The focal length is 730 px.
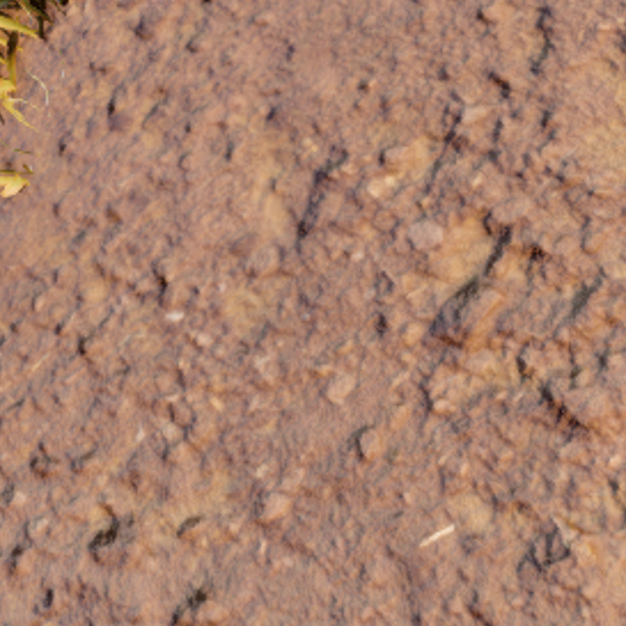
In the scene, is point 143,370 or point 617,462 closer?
point 617,462

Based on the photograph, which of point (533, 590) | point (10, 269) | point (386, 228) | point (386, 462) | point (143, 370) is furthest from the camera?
point (10, 269)

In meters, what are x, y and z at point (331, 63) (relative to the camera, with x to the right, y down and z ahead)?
(0.16, -1.67, 5.00)

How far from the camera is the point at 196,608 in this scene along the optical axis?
3837 millimetres

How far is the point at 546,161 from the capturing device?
13.1ft

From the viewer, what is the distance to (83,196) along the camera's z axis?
543 cm

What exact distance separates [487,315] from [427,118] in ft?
4.62

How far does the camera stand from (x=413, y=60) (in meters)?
4.72

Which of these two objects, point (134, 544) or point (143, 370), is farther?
point (143, 370)

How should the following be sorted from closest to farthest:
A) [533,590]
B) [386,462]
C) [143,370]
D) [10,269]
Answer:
[533,590], [386,462], [143,370], [10,269]

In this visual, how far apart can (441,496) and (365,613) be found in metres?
0.65

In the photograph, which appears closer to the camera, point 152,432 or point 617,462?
point 617,462

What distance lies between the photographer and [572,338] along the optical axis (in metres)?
3.54

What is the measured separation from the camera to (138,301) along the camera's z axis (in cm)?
482

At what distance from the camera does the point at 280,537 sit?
378 cm

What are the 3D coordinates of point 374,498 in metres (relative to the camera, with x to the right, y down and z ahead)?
(0.33, 0.93, 3.64)

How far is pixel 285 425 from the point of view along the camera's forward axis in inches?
158

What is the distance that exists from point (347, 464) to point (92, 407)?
1.69 m

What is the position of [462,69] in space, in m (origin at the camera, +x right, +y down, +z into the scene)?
(0.95, -1.51, 4.52)

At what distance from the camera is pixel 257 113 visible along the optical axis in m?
5.08

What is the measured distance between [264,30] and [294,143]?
110cm

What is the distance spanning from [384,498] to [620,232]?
72.3 inches

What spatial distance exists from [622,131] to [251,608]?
3.19m
